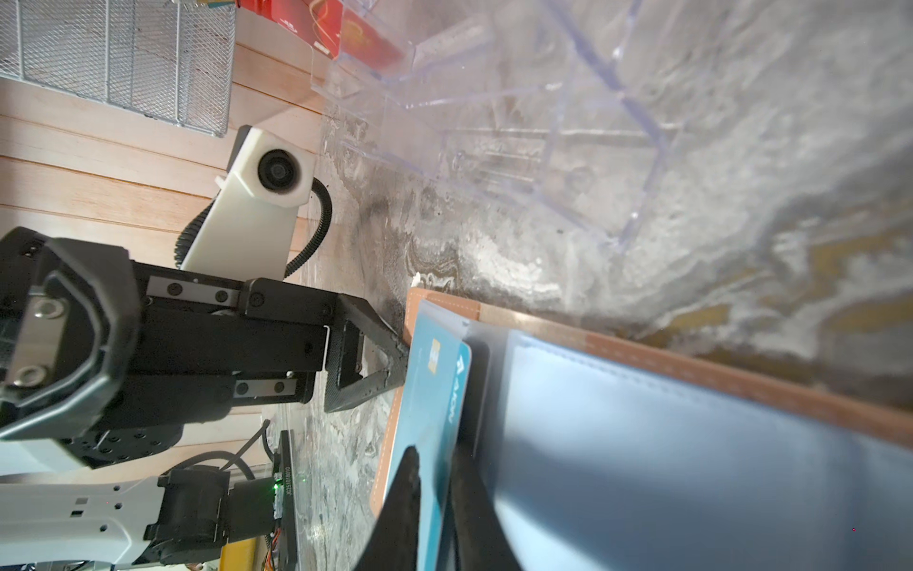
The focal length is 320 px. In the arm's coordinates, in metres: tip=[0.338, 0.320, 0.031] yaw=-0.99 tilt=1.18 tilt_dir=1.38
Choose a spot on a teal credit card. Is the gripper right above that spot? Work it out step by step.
Teal credit card: at (439, 353)
Spot straight below the gripper: (440, 463)
Gap right in the picture ≈ -0.005 m
Gap up in the picture ≈ 0.030 m
Picture right, in the arm's axes = (cos(yaw), sin(yaw)) = (cos(-0.99), sin(-0.99)) = (0.549, -0.836)
Picture up, in the arm's axes = (-sin(yaw), cos(yaw)) = (0.836, 0.549)
Move = gap right × picture right + gap up × picture up = -0.005 × (0.549, -0.836) + 0.030 × (0.836, 0.549) = (0.022, 0.021) m
Target = tip + move = (0.338, 0.320) + (0.022, 0.021) = (0.360, 0.341) m
Length of the move = √(0.022² + 0.021²) = 0.030 m
Lined up (within 0.02 m)? 0.030 ≥ 0.02, so no
